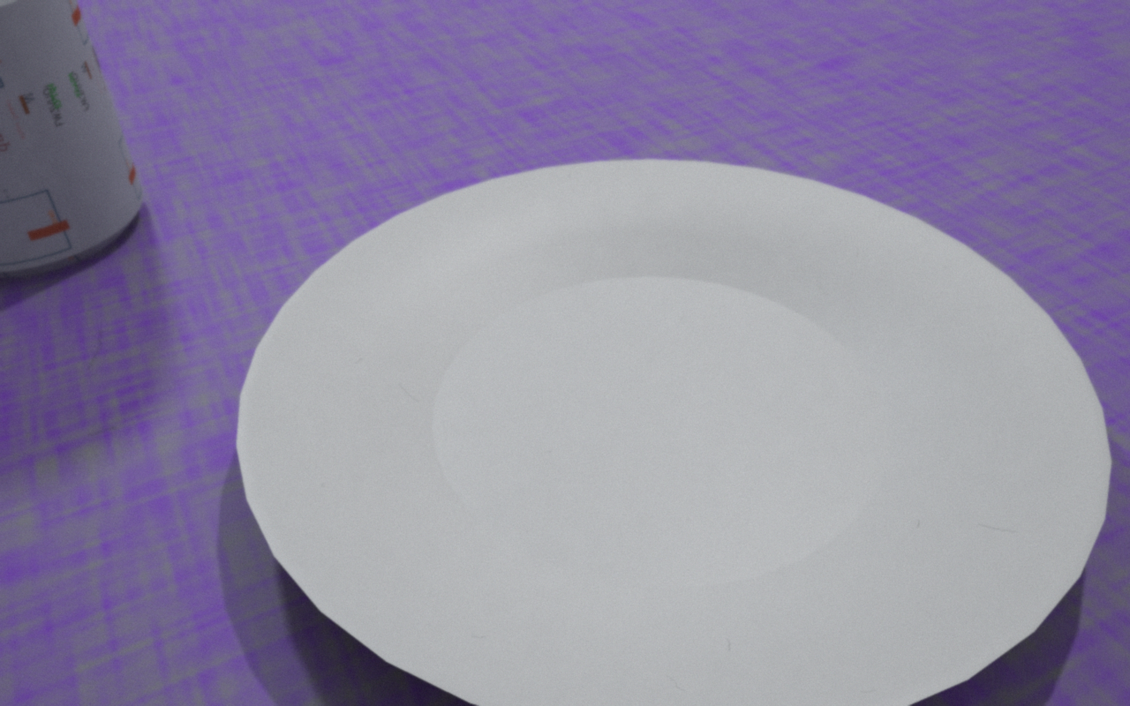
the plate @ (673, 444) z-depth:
0.225 m
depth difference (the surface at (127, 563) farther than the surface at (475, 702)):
0.050 m
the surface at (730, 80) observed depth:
0.396 m
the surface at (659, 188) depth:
0.294 m
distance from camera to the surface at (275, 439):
0.209 m
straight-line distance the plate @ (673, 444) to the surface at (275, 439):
0.091 m
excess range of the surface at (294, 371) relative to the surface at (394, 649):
0.064 m
